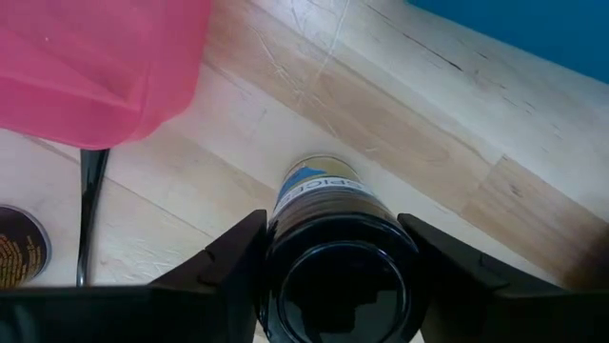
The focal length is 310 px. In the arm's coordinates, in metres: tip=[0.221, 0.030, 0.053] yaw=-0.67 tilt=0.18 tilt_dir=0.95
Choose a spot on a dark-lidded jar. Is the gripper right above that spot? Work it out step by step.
Dark-lidded jar: pixel (327, 224)
Where the gripper would land: (335, 226)
Offset right in the image: about -0.005 m
Offset up in the image: about 0.013 m
Image right, in the arm's axes = (cos(yaw), sin(yaw)) = (cos(-0.67), sin(-0.67)) = (0.784, -0.621)
Image up, in the arm's axes = (-sin(yaw), cos(yaw)) = (0.621, 0.784)
Move = offset right * image right + offset up * image up = -0.005 * (0.784, -0.621) + 0.013 * (0.621, 0.784) = (0.004, 0.013) m
Goal = tip + move = (0.221, 0.030) + (0.004, 0.013) = (0.225, 0.043) m
Length of the move = sqrt(0.004^2 + 0.013^2) = 0.014 m
Lined up (within 0.02 m)? 0.014 < 0.02, so yes
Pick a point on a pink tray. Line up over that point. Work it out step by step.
Pink tray: pixel (95, 66)
Where the gripper would land: (335, 226)
Offset right in the image: about -0.124 m
Offset up in the image: about 0.064 m
Image right, in the arm's axes = (cos(yaw), sin(yaw)) = (cos(-0.67), sin(-0.67)) = (0.784, -0.621)
Image up, in the arm's axes = (-sin(yaw), cos(yaw)) = (0.621, 0.784)
Move = offset right * image right + offset up * image up = -0.124 * (0.784, -0.621) + 0.064 * (0.621, 0.784) = (-0.057, 0.127) m
Goal = tip + move = (0.221, 0.030) + (-0.057, 0.127) = (0.164, 0.157) m
Length of the move = sqrt((-0.057)^2 + 0.127^2) = 0.139 m
Lined up to begin with (within 0.02 m)? 0.139 >= 0.02, so no
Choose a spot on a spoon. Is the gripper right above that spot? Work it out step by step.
Spoon: pixel (90, 206)
Where the gripper would land: (335, 226)
Offset right in the image: about -0.135 m
Offset up in the image: about -0.014 m, after correcting for the viewing angle (in raw pixels, the point is above the landing spot)
Image right, in the arm's axes = (cos(yaw), sin(yaw)) = (cos(-0.67), sin(-0.67)) = (0.784, -0.621)
Image up, in the arm's axes = (-sin(yaw), cos(yaw)) = (0.621, 0.784)
Move = offset right * image right + offset up * image up = -0.135 * (0.784, -0.621) + (-0.014) * (0.621, 0.784) = (-0.115, 0.073) m
Goal = tip + move = (0.221, 0.030) + (-0.115, 0.073) = (0.106, 0.103) m
Length of the move = sqrt((-0.115)^2 + 0.073^2) = 0.136 m
Lined up (within 0.02 m)? 0.136 >= 0.02, so no
